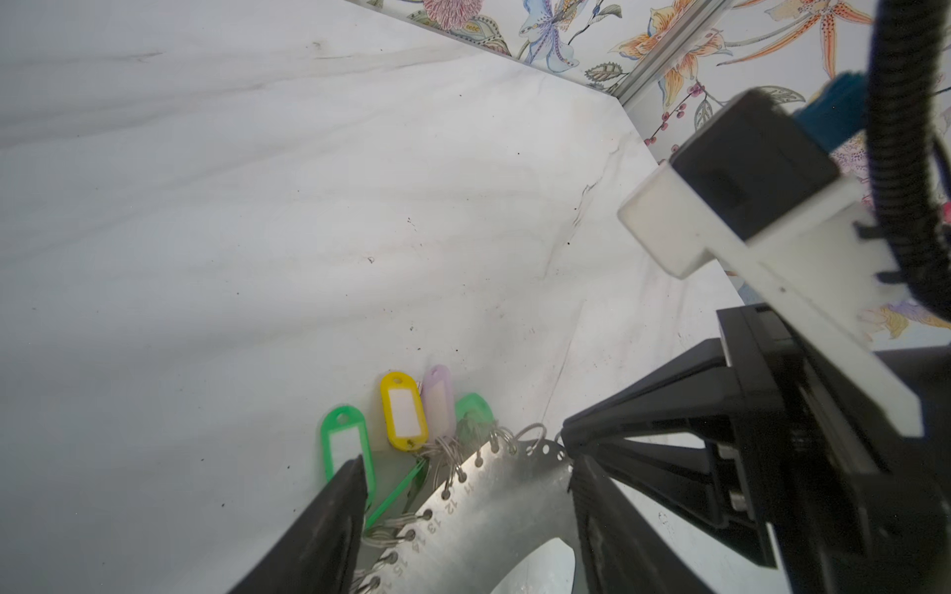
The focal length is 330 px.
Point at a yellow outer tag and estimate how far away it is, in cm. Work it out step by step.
Pixel: (407, 431)
Endpoints: (383, 414), (422, 407)
Apparent size = sqrt((422 - 383)^2 + (414 - 407)^2) = 40 px
Actual size: about 2.2 cm
Depth = focal length * actual size / apparent size = 330 * 2.2 / 40 = 18.2 cm
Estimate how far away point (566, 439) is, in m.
0.163
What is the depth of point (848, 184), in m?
0.082
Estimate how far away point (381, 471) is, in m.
0.180
